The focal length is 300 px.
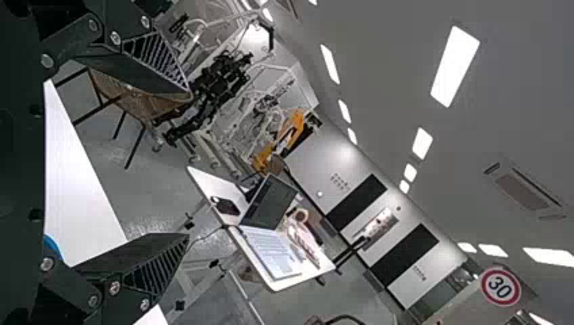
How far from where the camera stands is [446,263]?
8.32 m

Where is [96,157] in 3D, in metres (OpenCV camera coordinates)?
(-1.367, -0.024, 2.046)

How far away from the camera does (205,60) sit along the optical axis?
13.793 ft

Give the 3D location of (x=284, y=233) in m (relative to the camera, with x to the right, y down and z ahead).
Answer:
(-0.035, 0.385, 1.561)

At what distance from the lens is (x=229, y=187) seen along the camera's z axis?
4.651 ft

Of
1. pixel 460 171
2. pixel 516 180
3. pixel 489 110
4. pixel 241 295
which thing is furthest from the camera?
pixel 460 171

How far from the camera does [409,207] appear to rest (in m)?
8.45

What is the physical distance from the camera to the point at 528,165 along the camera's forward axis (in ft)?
10.18

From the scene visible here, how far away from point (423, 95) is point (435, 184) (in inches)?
112.88

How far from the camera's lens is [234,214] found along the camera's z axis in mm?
1173

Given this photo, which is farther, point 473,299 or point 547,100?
point 473,299

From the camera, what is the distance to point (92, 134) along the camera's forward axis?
220.9cm

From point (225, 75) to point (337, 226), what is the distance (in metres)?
6.24

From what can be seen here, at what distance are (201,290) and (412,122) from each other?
176.36 inches

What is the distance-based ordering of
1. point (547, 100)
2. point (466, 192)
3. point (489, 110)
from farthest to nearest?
point (466, 192) → point (489, 110) → point (547, 100)

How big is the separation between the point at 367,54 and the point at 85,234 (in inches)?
175.96

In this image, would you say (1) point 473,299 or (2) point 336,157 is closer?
(1) point 473,299

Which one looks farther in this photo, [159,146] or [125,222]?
[159,146]

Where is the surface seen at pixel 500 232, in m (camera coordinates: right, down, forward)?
(3.663, 1.250, 5.118)

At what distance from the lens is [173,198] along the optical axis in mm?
2533

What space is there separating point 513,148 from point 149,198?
3583mm

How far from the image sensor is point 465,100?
3.21 m

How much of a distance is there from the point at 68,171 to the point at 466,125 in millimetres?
3976
